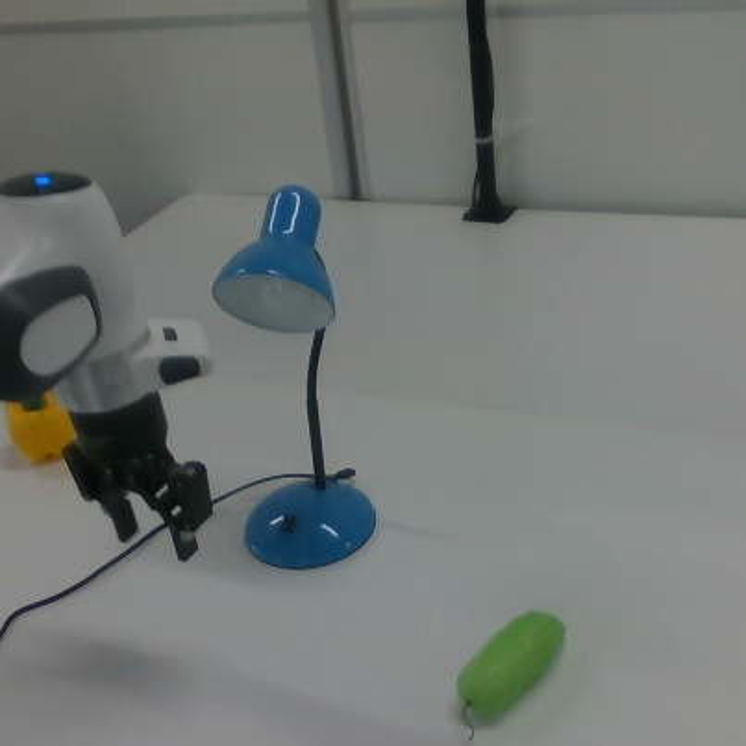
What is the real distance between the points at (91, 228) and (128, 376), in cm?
12.2
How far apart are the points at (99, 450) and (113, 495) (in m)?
0.082
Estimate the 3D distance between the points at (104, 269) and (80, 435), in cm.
15.6
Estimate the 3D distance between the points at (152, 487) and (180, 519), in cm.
3.8
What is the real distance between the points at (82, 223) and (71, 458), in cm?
25.7
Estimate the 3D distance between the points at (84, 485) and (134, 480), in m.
0.081
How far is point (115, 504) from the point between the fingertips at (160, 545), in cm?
5.5
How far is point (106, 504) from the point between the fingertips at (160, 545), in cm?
6.1
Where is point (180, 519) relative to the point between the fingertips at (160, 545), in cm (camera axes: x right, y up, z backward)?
2.7, 2.7, 5.4
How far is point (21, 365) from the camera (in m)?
0.757
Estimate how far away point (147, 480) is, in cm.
94.7
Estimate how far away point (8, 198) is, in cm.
78.4
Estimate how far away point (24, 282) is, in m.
0.763
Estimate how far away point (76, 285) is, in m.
0.789
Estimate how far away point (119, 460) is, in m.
0.913
